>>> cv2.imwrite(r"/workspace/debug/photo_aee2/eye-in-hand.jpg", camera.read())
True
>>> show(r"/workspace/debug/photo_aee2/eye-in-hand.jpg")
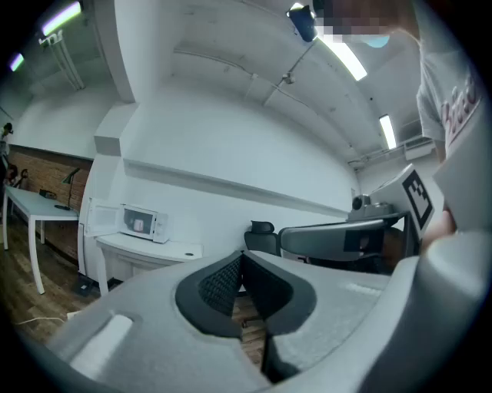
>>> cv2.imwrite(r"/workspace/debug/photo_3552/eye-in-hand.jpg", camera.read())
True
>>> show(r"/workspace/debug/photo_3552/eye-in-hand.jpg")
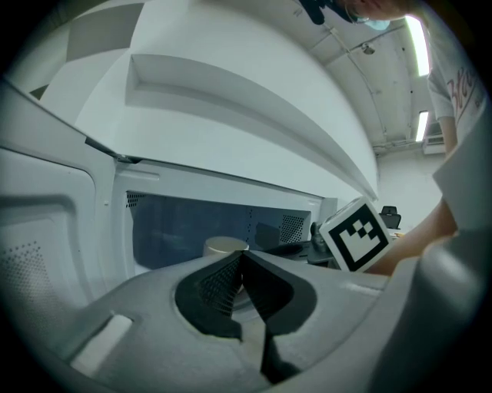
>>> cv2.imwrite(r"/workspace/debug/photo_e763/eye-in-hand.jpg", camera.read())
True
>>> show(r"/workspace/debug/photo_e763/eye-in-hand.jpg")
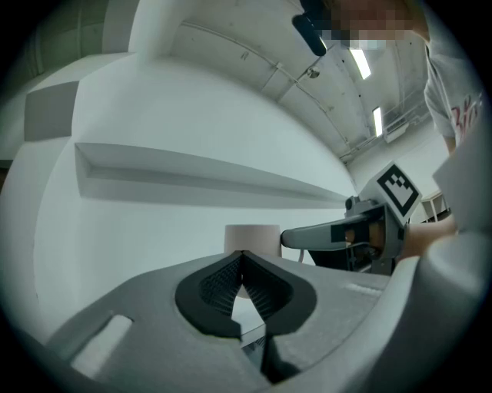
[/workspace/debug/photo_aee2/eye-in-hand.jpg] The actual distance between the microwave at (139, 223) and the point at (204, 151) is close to 1.0 metres.
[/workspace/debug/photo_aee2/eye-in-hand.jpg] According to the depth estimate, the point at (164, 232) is 0.8 metres from the camera.
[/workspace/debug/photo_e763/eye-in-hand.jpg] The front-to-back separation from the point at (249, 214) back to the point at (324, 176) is 0.6 metres.
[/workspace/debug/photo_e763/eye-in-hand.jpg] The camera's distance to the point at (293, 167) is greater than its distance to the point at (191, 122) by 0.3 metres.
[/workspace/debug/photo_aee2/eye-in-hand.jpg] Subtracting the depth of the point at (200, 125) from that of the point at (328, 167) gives 1.0 metres.
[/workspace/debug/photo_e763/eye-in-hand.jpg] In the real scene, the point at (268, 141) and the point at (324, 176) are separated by 0.9 metres, point to point.
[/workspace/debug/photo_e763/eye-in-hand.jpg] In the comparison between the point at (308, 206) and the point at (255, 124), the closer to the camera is the point at (255, 124).
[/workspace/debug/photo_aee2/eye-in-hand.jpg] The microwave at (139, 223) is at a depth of 0.8 metres.
